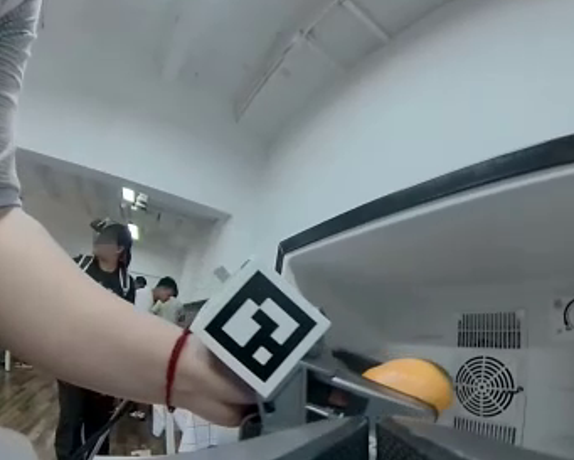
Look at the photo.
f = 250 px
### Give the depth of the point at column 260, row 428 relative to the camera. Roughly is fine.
158 mm

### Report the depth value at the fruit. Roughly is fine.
158 mm

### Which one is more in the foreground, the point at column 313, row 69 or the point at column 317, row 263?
the point at column 317, row 263

